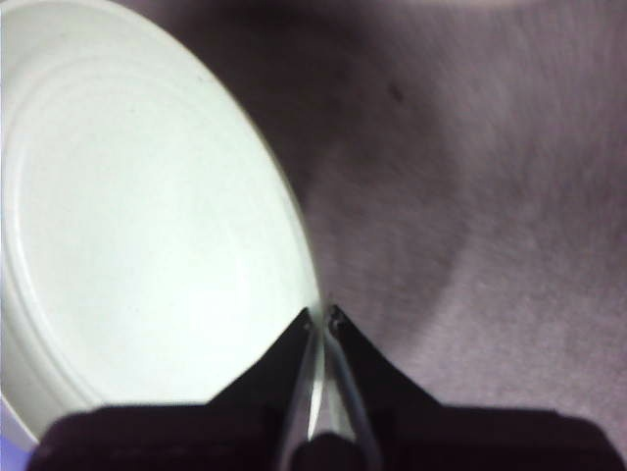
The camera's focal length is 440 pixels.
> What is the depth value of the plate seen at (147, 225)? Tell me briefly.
17.4 cm, roughly.
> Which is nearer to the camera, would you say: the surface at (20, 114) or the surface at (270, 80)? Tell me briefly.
It looks like the surface at (20, 114) is nearer.
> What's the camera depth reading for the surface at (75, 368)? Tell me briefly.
Its depth is about 21.0 cm.
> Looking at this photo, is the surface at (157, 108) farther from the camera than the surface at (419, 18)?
No.
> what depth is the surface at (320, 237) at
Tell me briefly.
About 20.7 cm.
